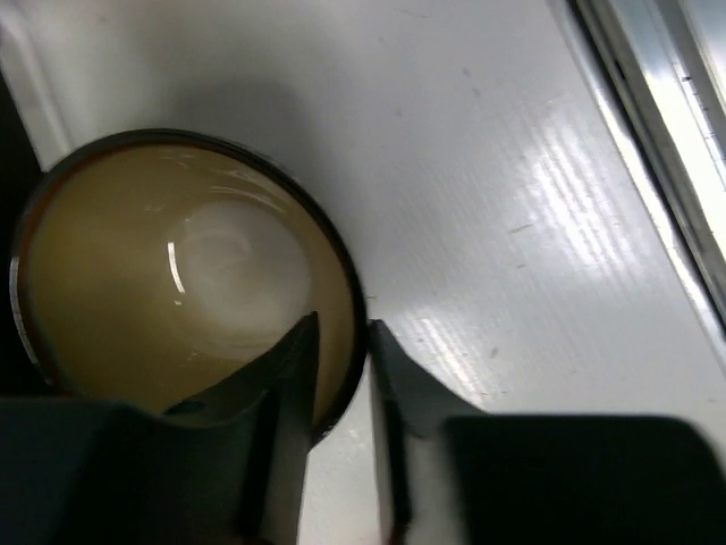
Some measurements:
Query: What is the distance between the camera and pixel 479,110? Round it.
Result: 16 cm
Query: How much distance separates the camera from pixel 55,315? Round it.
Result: 15 cm
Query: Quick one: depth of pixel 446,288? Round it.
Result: 18 cm
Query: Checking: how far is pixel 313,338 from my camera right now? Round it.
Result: 14 cm
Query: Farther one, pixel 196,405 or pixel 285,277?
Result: pixel 285,277
